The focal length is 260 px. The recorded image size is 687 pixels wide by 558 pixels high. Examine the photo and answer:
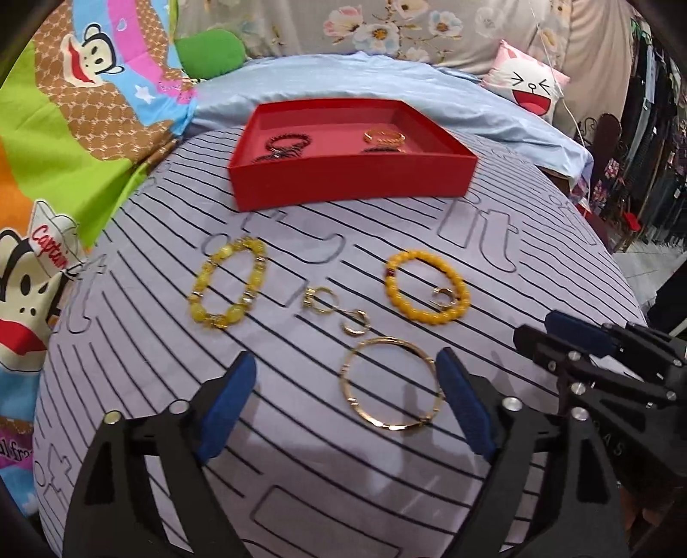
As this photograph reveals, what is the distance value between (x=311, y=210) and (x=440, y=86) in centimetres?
73.7

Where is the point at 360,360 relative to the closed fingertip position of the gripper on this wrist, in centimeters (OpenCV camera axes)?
(1.0, 1.4, 2.2)

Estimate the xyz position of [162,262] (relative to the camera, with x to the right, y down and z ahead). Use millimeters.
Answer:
(-159, -15, 194)

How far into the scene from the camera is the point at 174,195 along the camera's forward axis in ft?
0.836

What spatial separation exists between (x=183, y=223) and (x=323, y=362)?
0.195 m

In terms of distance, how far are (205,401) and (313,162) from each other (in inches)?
7.55

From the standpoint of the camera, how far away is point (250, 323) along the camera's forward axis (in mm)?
165

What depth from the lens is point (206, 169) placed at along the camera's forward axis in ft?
0.964

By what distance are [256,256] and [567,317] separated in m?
0.231

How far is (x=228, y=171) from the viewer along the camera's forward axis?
19.5 cm

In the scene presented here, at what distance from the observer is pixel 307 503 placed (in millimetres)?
98

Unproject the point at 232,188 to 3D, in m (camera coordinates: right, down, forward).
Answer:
(-0.099, -0.080, 0.211)

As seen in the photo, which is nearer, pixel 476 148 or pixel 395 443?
pixel 395 443

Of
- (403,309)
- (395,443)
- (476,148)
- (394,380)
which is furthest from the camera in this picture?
(476,148)

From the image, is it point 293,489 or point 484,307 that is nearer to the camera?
point 293,489

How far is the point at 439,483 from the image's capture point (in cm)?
10.4

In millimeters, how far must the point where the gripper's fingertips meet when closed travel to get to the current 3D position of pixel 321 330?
36

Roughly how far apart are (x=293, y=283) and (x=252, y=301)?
0.032 meters

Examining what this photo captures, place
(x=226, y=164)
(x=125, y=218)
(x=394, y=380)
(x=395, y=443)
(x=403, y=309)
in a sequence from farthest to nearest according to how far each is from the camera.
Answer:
1. (x=226, y=164)
2. (x=125, y=218)
3. (x=403, y=309)
4. (x=394, y=380)
5. (x=395, y=443)

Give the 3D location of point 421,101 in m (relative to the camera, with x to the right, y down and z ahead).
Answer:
(0.173, -0.391, 0.469)

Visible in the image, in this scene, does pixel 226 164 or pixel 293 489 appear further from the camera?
pixel 226 164

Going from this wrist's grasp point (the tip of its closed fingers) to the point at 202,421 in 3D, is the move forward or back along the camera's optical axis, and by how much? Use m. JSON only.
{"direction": "back", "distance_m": 0.063}

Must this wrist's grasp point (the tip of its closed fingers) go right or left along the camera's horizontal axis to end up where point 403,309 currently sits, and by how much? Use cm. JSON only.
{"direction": "right", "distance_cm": 4.0}

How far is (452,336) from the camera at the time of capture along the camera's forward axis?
163 millimetres

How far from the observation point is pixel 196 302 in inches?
6.60

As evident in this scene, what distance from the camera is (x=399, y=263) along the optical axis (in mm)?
197

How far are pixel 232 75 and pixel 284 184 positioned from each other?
34.99 inches
